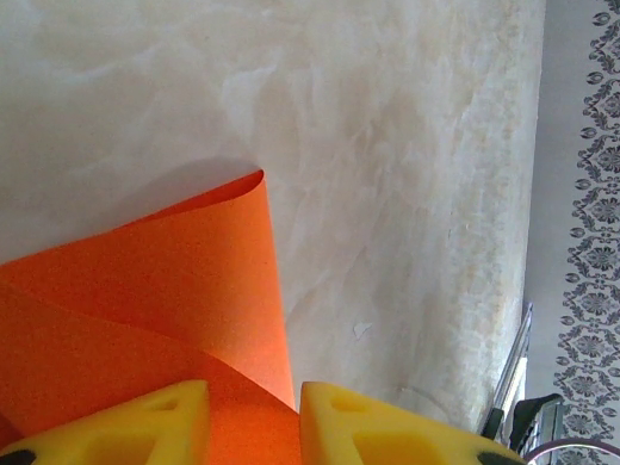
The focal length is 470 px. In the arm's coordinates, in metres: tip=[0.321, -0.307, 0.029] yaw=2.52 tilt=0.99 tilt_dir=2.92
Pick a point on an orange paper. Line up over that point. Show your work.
Orange paper: pixel (23, 347)
Where the gripper would land: (230, 395)
Gap right in the picture ≈ -0.040 m
Gap up in the picture ≈ 0.021 m
Picture right, in the arm's axes = (cos(yaw), sin(yaw)) = (cos(2.52), sin(2.52)) = (-0.813, 0.582)
Picture up, in the arm's axes = (-sin(yaw), cos(yaw)) = (-0.582, -0.813)
Move = gap right × picture right + gap up × picture up = -0.040 × (-0.813, 0.582) + 0.021 × (-0.582, -0.813) = (0.020, -0.040) m
New position = tip + move = (0.321, -0.307) + (0.020, -0.040) = (0.341, -0.347) m
Length of the move = √(0.020² + (-0.040)²) = 0.045 m
Lined up before the move (within 0.02 m)? 0.045 ≥ 0.02, so no
